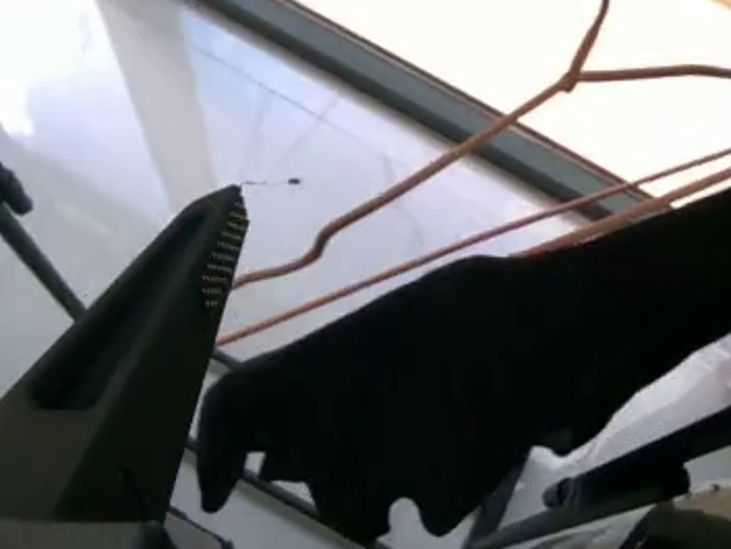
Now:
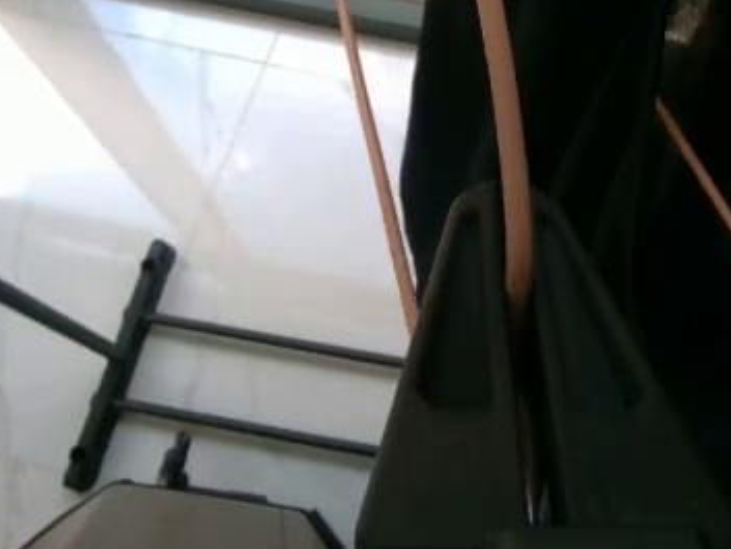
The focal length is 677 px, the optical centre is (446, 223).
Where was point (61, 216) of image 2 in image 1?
[92, 194]
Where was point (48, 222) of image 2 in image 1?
[79, 196]
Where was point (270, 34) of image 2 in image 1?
[333, 94]
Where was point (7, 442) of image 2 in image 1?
out of view
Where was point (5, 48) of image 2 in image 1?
[98, 32]
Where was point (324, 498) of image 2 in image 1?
[238, 534]
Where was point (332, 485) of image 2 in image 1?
[250, 524]
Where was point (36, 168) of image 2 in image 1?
[86, 145]
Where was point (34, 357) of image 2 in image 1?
[21, 314]
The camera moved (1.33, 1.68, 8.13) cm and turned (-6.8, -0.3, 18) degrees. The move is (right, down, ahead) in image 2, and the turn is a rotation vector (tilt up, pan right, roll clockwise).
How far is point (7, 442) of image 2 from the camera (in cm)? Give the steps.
Same point in image 1: out of view, so can't triangulate
Depth by eye ≈ 102.3 cm
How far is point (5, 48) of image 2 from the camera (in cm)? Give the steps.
Same point in image 1: (98, 32)
Lens distortion: too large to triangulate
Depth by eye ≈ 128.8 cm
